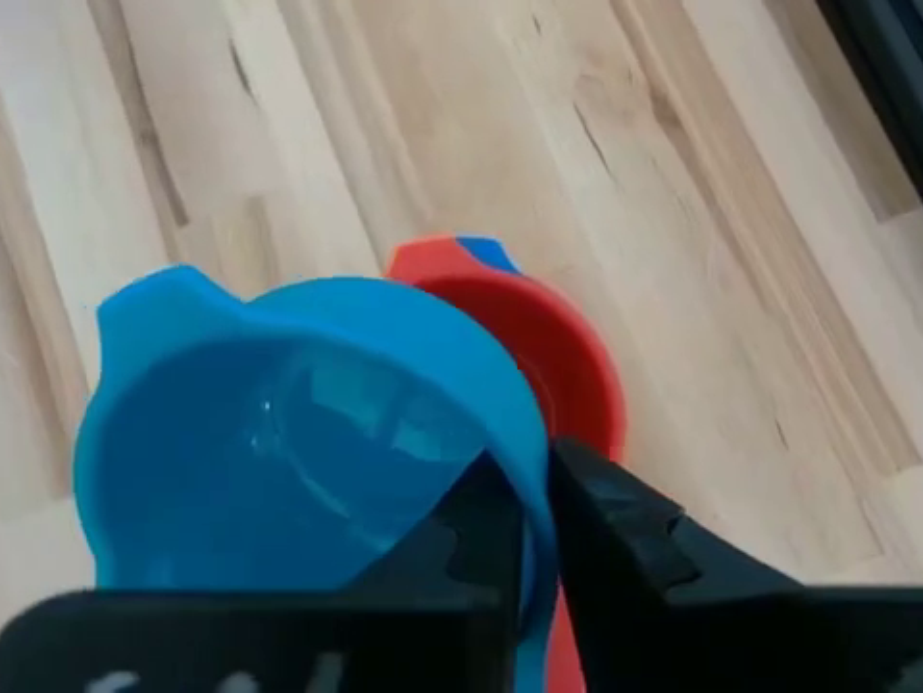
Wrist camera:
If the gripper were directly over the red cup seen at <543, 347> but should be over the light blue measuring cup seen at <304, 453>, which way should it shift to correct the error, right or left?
Left.

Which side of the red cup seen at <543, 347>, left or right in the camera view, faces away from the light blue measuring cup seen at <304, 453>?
Right.

